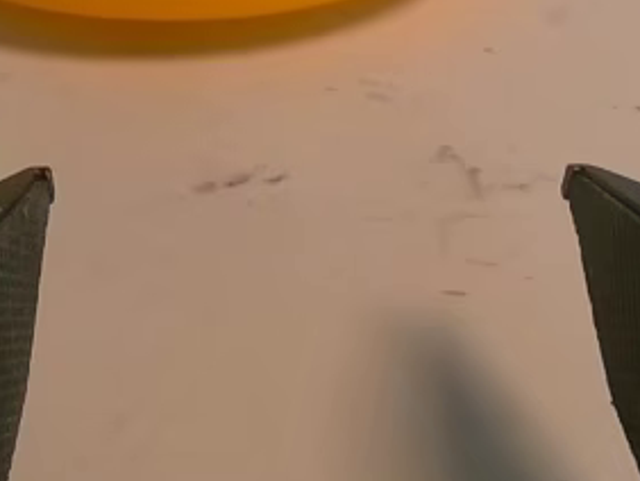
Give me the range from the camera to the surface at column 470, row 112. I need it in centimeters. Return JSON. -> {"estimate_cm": 22.6}
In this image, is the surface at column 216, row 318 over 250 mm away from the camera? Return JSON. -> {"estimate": false}
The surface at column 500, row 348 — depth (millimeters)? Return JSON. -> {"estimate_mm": 169}
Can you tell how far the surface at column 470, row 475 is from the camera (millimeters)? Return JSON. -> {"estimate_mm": 146}
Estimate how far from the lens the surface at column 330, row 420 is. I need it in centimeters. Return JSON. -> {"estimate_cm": 15.1}
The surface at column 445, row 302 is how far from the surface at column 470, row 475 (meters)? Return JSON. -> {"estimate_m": 0.039}
